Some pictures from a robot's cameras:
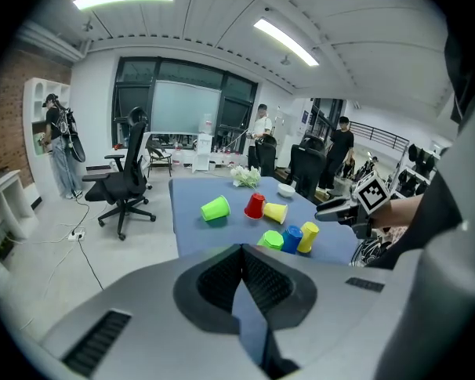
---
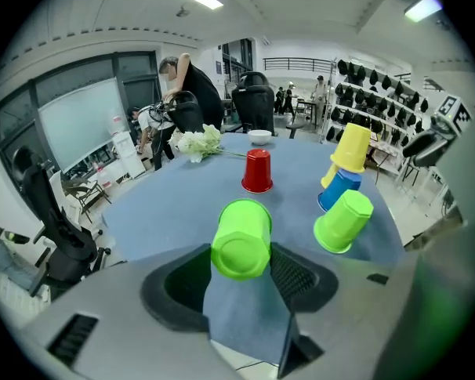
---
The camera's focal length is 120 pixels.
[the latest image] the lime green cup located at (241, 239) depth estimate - 0.09 m
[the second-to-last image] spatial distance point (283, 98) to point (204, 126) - 2.67 m
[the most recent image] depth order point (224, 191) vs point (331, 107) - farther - point (331, 107)
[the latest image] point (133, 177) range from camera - 1.80 m
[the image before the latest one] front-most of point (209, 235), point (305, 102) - point (209, 235)
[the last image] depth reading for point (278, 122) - 3.24 m
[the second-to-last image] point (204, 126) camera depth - 2.39 m
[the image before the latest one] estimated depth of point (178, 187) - 0.51 m
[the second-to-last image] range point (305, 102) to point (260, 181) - 4.55 m
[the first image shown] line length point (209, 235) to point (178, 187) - 0.30 m
